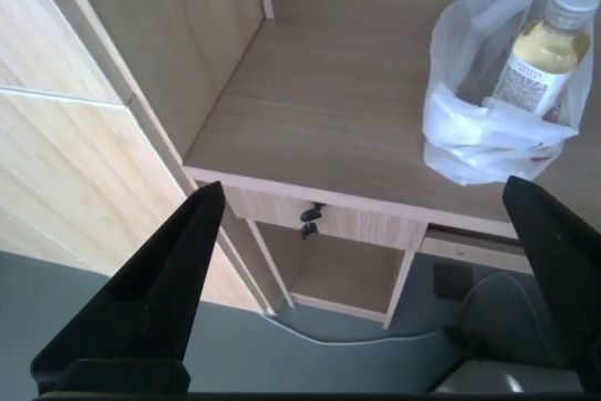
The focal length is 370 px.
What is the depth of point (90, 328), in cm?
7.6
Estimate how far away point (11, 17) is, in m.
0.303
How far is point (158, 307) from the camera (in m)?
0.088
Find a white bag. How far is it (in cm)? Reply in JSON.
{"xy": [492, 143], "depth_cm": 39.2}
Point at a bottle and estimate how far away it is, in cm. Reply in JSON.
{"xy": [552, 45], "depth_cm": 34.7}
